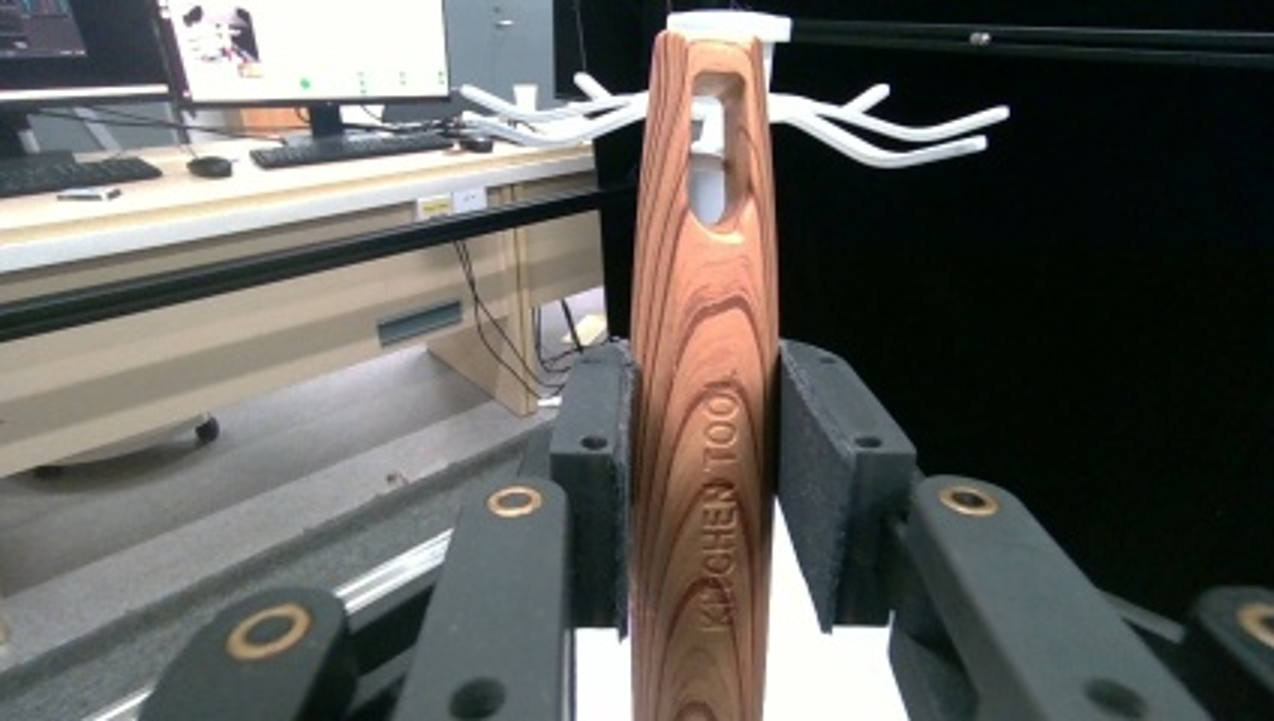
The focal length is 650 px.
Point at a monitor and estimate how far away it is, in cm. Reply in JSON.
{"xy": [280, 52], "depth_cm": 149.0}
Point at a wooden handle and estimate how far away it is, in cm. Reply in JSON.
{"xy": [704, 274], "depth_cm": 9.7}
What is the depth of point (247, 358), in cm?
136.6
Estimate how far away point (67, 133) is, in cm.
163.6
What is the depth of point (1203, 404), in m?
0.973
